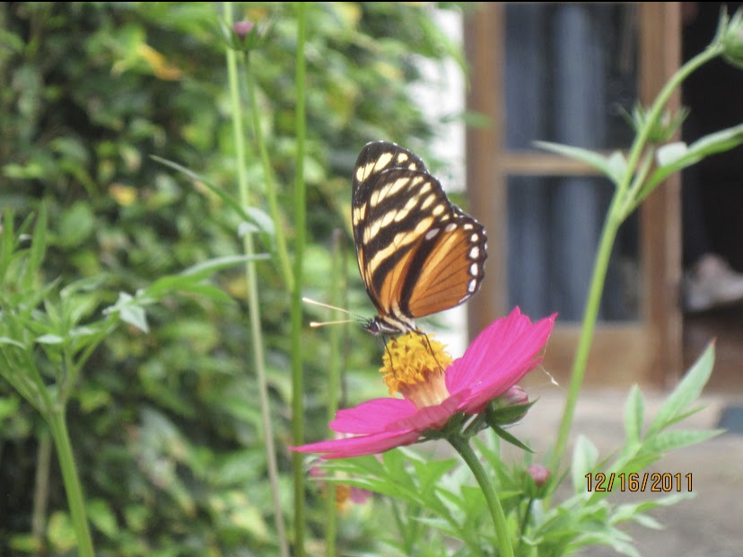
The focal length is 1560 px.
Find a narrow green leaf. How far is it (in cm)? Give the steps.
Location: (208, 185)
Opposite edges: (152, 154), (251, 219)
Apparent span = √((251 − 152)² + (219 − 154)²) = 118 px
Actual span ≈ 3.3 cm
Depth = focal length × actual span / apparent span = 1560 × 3.3 / 118 = 43.6 cm
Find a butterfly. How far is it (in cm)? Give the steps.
Location: (411, 240)
Opposite edges: (380, 141), (431, 313)
Apparent span = √((431 − 380)² + (313 − 141)²) = 179 px
Actual span ≈ 4.6 cm
Depth = focal length × actual span / apparent span = 1560 × 4.6 / 179 = 40.1 cm
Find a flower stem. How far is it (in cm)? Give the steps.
Location: (607, 237)
Opposite edges: (550, 467), (715, 43)
Apparent span = √((715 − 550)² + (467 − 43)²) = 455 px
Actual span ≈ 13.6 cm
Depth = focal length × actual span / apparent span = 1560 × 13.6 / 455 = 46.6 cm
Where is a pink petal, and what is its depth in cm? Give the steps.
Location: (360, 444)
Opposite edges: (289, 447), (419, 437)
Apparent span = √((419 − 289)² + (447 − 437)²) = 130 px
Actual span ≈ 2.8 cm
Depth = focal length × actual span / apparent span = 1560 × 2.8 / 130 = 33.6 cm
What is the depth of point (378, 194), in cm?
40.5
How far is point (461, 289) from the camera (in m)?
0.39
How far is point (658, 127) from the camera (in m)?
0.48
